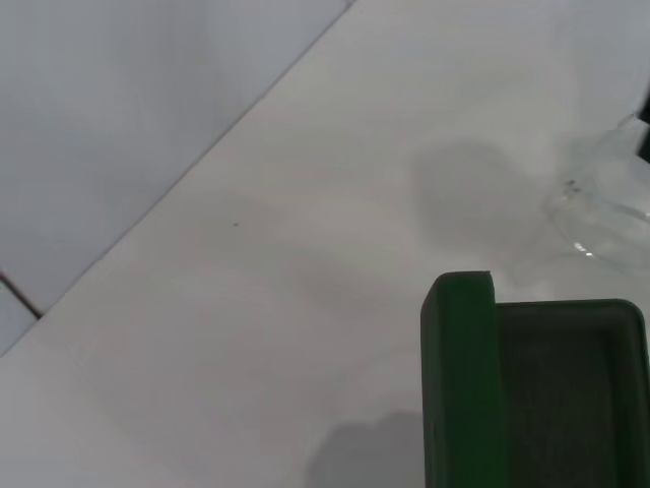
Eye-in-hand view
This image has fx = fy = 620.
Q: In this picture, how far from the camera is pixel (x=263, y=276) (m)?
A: 0.416 m
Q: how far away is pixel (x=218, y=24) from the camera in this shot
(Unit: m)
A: 0.459 m
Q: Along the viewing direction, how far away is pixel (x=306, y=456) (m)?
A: 0.334 m
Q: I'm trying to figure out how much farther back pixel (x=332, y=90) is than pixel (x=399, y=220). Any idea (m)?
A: 0.098 m
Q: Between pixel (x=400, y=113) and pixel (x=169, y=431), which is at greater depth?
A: pixel (x=400, y=113)
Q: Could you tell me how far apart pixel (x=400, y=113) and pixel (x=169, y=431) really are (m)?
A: 0.295 m
